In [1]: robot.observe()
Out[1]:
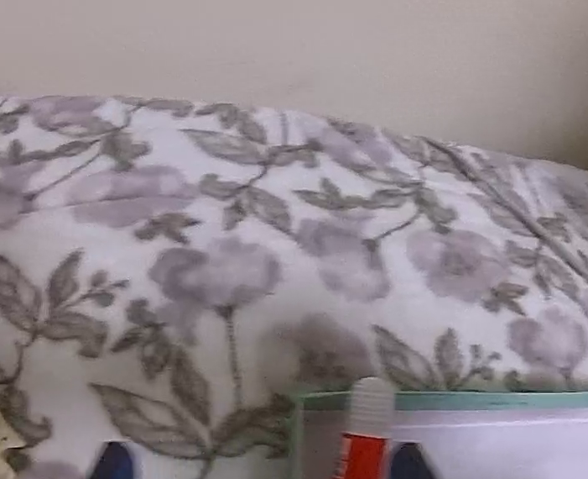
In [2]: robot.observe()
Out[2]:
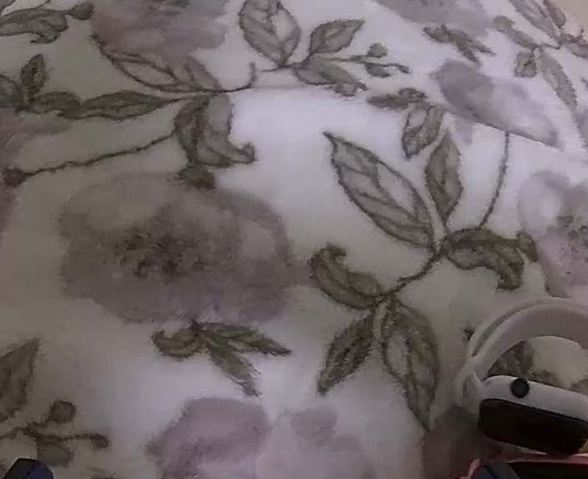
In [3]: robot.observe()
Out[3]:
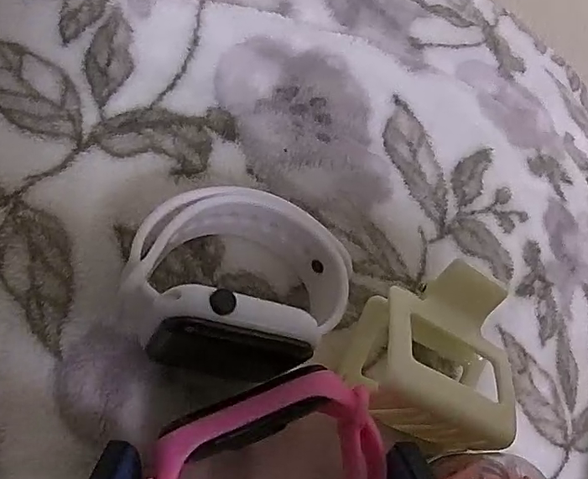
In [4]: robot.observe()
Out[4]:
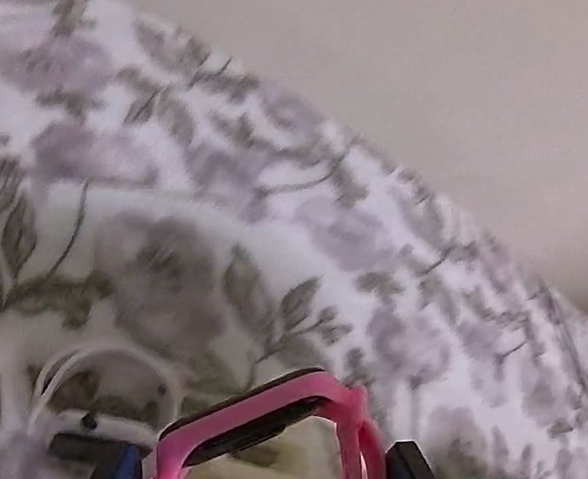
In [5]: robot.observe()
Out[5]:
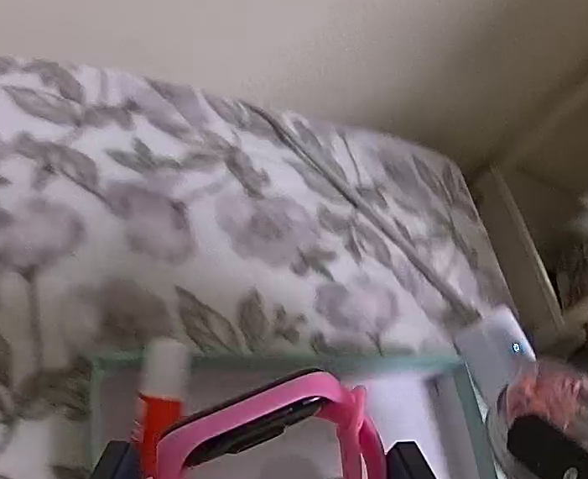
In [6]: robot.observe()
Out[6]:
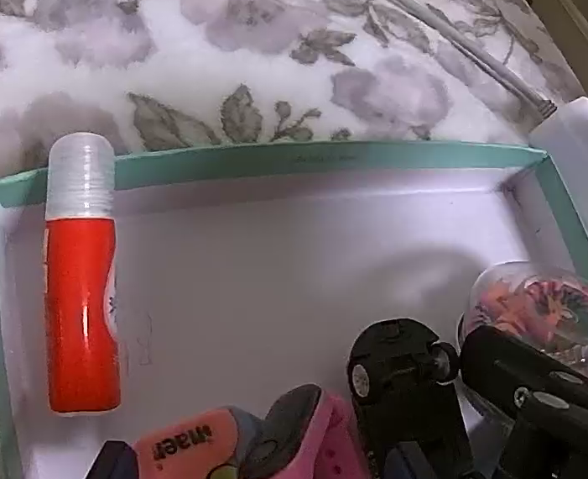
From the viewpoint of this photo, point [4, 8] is 19.5 cm away.
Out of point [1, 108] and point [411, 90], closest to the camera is point [1, 108].
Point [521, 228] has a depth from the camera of 22.7 cm.
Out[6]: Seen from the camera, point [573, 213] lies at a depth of 20.6 cm.
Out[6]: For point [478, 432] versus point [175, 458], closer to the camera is point [175, 458].
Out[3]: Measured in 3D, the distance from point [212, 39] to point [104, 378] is 11.7 cm.
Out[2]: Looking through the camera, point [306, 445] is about 14.0 cm away.
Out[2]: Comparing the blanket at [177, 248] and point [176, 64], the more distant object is point [176, 64].
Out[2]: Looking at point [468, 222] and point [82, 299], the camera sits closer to point [82, 299].
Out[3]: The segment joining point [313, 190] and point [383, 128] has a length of 4.5 cm.
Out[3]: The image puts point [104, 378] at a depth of 11.7 cm.
